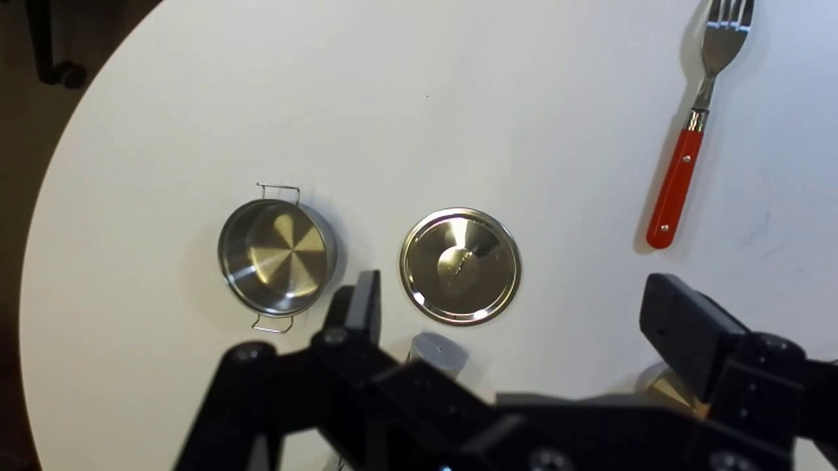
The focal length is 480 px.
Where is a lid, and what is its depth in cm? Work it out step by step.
Location: (461, 259)
Opposite edges: (400, 266), (520, 266)
Size in the image = 520 - 400 = 120 px
True size ≈ 10.0 cm
Distance from the camera = focal length × true size / size in the image = 480 × 10.0 / 120 = 40.0 cm
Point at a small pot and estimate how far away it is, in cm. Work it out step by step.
Location: (277, 244)
Opposite edges: (230, 216), (318, 297)
Size in the image = √((318 - 230)² + (297 - 216)²) = 120 px
True size ≈ 10.0 cm
Distance from the camera = focal length × true size / size in the image = 480 × 10.0 / 120 = 40.0 cm
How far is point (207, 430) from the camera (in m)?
0.09
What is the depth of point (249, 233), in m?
0.41
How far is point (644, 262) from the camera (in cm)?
36.8
